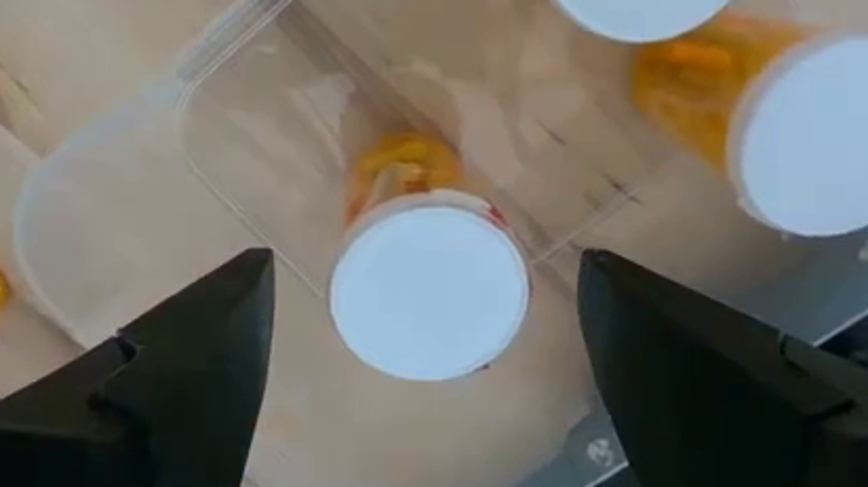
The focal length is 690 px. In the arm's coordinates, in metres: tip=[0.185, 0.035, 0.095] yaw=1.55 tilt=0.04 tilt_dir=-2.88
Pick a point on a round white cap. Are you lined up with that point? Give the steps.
Round white cap: at (835, 142)
Spot straight below the gripper: (421, 181)
Offset right in the picture ≈ 0.088 m
Offset up in the picture ≈ 0.010 m
Picture right, in the arm's axes = (cos(yaw), sin(yaw)) = (cos(1.55), sin(1.55)) = (0.021, 1.000)
Picture up, in the arm's axes = (-sin(yaw), cos(yaw)) = (-1.000, 0.021)
Move = offset right × picture right + offset up × picture up = 0.088 × (0.021, 1.000) + 0.010 × (-1.000, 0.021) = (-0.008, 0.088) m
Target = tip + move = (0.185, 0.035) + (-0.008, 0.088) = (0.177, 0.123) m
Distance to move = √((-0.008)² + 0.088²) = 0.088 m
Lined up (within 0.02 m)? 0.088 ≥ 0.02, so no
